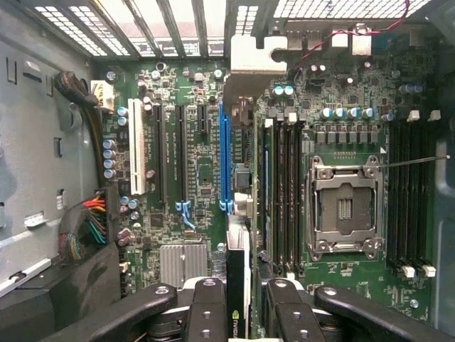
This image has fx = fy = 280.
- Give me the depth of the green motherboard near 199,177. Don't use digits.
- twenty-seven centimetres
- the depth at the spot at 142,322? Don't use digits.
- nine centimetres
- distance from camera to the spot at 122,32? Don't use digits.
- twenty centimetres
- Say how far the gpu near 236,320 is from the empty processor socket near 345,210. Don't use digits.
- nineteen centimetres
- Report the point-to-point distance between the green motherboard near 199,177 and the spot at 22,130. Don't use digits.
- fourteen centimetres
- Assess if the gpu near 236,320 is at a larger distance from the camera than the spot at 34,175. Write 1 for yes and 0 for no.
- 0
- which one closer to camera, the spot at 83,312 or the empty processor socket near 345,210?
- the spot at 83,312
- How far away from the viewer does the spot at 327,79 sit? Don't use digits.
- twenty-six centimetres
